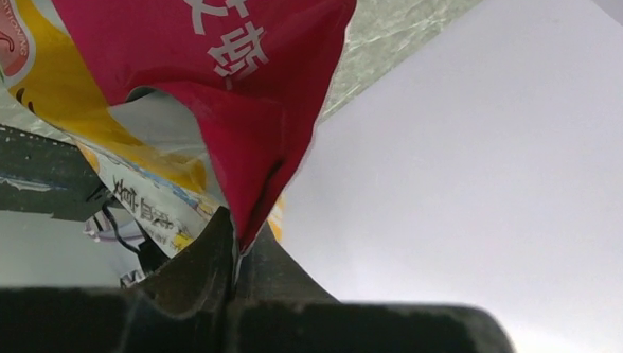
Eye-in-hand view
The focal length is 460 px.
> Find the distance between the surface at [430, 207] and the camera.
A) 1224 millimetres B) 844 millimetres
B
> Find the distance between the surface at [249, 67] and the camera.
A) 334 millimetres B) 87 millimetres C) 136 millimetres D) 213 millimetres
C
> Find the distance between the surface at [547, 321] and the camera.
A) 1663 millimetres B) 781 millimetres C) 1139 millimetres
B
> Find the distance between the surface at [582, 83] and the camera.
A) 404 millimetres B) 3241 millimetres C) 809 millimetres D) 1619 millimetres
C
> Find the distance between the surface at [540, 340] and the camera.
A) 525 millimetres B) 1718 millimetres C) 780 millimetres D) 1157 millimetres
C
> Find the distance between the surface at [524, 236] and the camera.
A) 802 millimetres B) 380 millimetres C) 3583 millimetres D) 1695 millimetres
A
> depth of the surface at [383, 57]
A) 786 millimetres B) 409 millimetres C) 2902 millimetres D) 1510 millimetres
A
